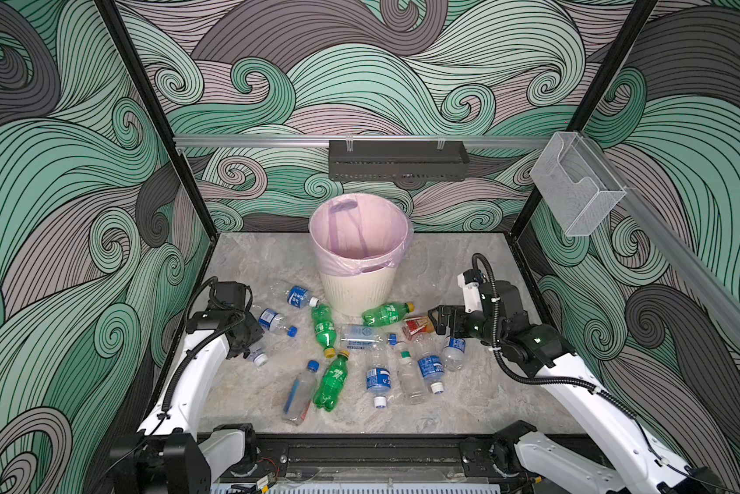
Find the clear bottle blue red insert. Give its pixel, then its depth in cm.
(297, 402), 83.5 cm
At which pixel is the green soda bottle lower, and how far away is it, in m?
(333, 380), 0.814 m
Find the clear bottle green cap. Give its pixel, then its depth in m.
(412, 385), 0.869 m
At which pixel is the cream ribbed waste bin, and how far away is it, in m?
(350, 296), 0.905 m
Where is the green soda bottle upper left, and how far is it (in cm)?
(321, 312), 98.3 cm
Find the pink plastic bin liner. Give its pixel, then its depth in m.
(351, 234), 1.023 m
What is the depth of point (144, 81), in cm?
82.8
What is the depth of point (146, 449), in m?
0.420
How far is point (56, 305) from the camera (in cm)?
61.3
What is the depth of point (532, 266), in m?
1.179
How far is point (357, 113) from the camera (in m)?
0.904
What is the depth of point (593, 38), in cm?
77.2
